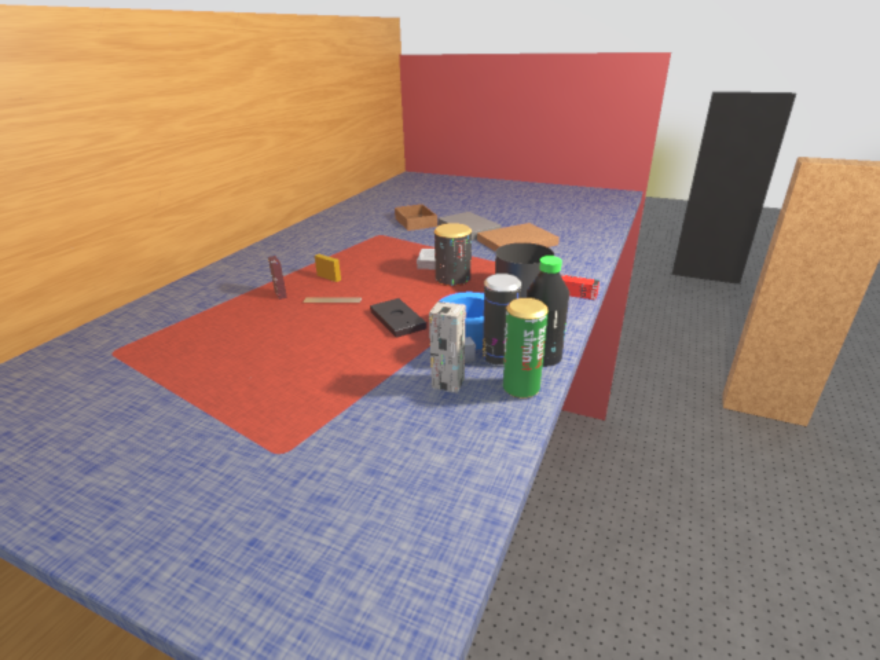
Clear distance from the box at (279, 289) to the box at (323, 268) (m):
0.091
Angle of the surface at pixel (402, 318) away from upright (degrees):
86
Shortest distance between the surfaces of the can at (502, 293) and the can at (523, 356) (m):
0.031
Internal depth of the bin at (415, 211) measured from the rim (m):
0.029
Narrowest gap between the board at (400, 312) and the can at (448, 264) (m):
0.113
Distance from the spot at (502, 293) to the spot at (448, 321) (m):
0.097
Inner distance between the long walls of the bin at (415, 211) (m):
0.077
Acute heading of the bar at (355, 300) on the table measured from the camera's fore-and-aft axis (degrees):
87
